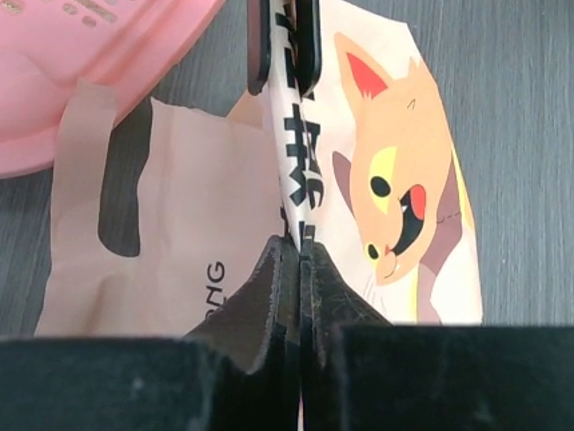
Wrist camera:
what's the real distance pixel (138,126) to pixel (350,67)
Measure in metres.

0.162 m.

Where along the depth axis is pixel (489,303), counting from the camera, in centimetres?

32.8 cm.

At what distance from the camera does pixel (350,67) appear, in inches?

7.0 in.

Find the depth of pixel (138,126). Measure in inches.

11.8 in.

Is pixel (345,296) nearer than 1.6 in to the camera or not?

No.

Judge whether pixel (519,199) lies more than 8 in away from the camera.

Yes.

